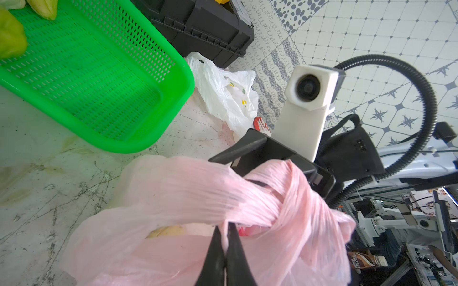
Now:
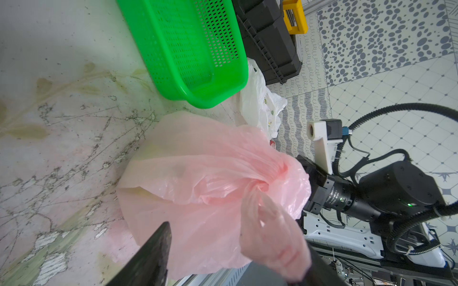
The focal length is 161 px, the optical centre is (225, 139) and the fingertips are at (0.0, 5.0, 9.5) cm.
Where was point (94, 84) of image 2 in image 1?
[19, 187]
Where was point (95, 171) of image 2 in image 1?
[62, 270]
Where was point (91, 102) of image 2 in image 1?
[25, 207]
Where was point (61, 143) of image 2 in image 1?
[8, 268]
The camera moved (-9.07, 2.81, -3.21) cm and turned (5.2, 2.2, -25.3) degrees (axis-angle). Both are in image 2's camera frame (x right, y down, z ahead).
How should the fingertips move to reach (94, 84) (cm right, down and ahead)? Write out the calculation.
Same point in image 1: (19, 187)
Lens distortion: small
With the camera's turn undone = (19, 187) rotated by (-5.2, -2.2, 25.3) degrees = (-3, 105)
Disparity in x = -3 - 94 = -97 px
Pixels from centre = -3 - 225 = -228 px
Depth = (focal length * move right - pixels from centre * move ahead) / disparity = (161 * (-9.07) - (-228) * (-3.21)) / (-97) = (-1460.27 - 731.88) / (-97) = -2192.15 / (-97) = 22.6 cm
Right of the camera: about -18.5 cm
Down from the camera: about -7.2 cm
From the fingertips = (right, down, depth) - fingertips = (-18.5, -7.2, 22.6) - (0.0, 5.0, 9.5) = (-18.5, -12.2, 13.1) cm
Between the fingers? no
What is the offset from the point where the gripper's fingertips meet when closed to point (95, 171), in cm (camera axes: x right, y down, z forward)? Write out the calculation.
Same point in image 1: (62, 270)
Lens distortion: small
With the camera's turn undone = (62, 270) rotated by (-5.2, -2.2, 25.3) degrees = (-11, 207)
Disparity in x = -11 - 95 = -106 px
Pixels from centre = -11 - 225 = -236 px
Depth = (focal length * move right - pixels from centre * move ahead) / disparity = (161 * (-9.07) - (-236) * (-3.21)) / (-106) = (-1460.27 - 757.56) / (-106) = -2217.83 / (-106) = 20.9 cm
Right of the camera: about -17.0 cm
Down from the camera: about 4.0 cm
From the fingertips = (right, down, depth) - fingertips = (-17.0, 4.0, 20.9) - (0.0, 5.0, 9.5) = (-17.0, -1.0, 11.4) cm
Between the fingers? no
